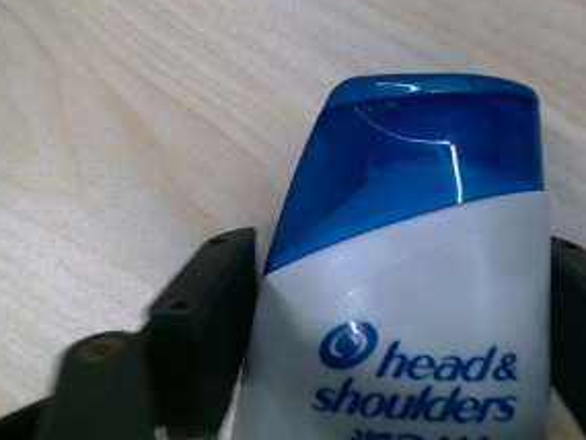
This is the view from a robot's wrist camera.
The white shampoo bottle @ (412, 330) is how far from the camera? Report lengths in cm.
6.2 cm
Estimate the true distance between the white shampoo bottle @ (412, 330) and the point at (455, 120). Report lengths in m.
0.032 m
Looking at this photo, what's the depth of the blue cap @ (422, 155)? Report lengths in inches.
2.6 in
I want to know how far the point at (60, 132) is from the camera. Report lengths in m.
0.118 m
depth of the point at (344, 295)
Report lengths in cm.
6.5 cm
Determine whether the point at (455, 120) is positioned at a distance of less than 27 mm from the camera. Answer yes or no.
No
